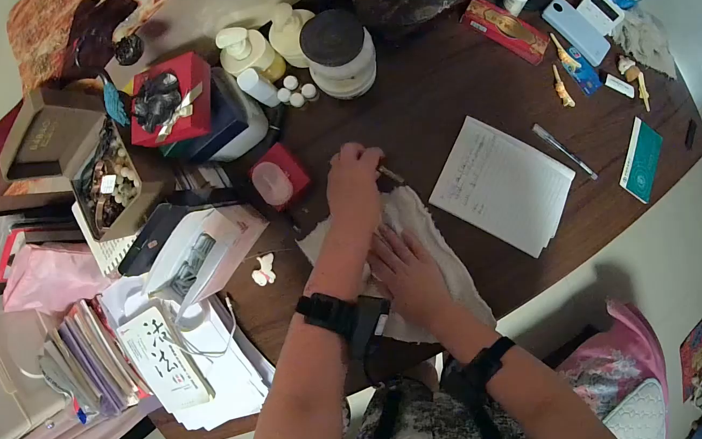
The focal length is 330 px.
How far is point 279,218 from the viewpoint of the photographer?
51.7cm

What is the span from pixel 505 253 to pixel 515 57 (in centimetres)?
31.8

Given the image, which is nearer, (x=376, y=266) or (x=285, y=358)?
(x=285, y=358)

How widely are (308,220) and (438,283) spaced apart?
219 mm

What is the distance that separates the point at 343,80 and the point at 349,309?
284 millimetres

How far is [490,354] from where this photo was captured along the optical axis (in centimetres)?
37.2

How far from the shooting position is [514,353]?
0.358 m

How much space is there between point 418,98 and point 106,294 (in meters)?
0.683

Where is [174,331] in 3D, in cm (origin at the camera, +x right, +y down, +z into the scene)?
(-31.4, 19.4, 50.7)

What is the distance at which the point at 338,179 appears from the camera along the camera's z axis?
43.5 cm

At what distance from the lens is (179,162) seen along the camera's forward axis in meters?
0.413

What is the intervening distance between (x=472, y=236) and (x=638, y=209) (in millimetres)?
345

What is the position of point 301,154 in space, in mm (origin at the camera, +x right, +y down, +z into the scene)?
(-75, -101, 504)

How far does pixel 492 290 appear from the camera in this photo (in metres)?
0.481

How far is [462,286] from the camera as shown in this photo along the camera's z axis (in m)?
0.476

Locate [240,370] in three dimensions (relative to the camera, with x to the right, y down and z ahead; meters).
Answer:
(-0.190, 0.257, 0.506)

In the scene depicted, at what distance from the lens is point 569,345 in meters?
1.160

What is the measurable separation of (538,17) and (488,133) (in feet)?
0.872

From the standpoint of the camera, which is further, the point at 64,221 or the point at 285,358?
the point at 64,221

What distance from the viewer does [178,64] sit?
303 millimetres
